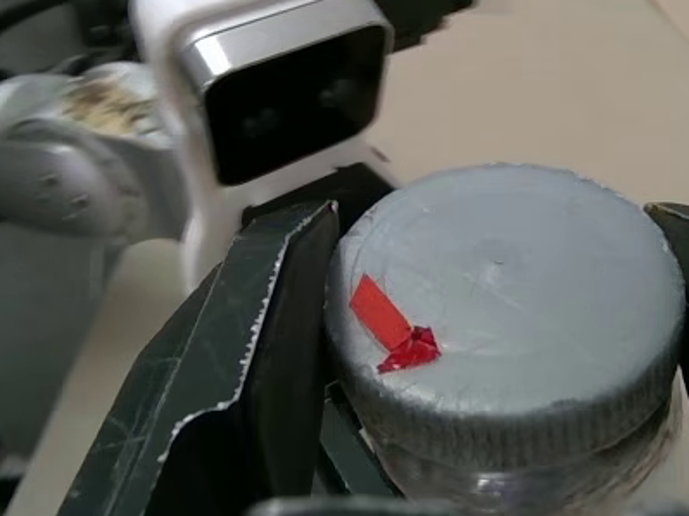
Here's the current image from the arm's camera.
**Check whether the width of the grey lid seen at (505, 304) is under 0.9 in. Reply YES or NO.**
NO

**What is the distance between the camera and the grey lid seen at (505, 304) (inches)?**
3.4 in

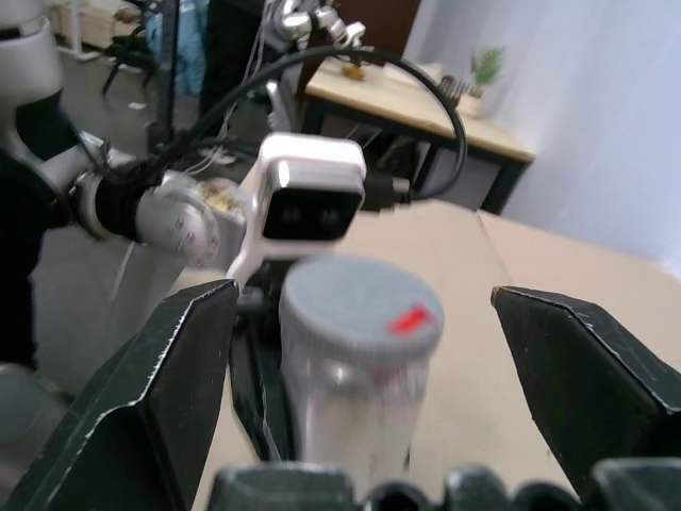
**What is the distance between the camera and the grey lid seen at (362, 302) (inches)?**
4.6 in

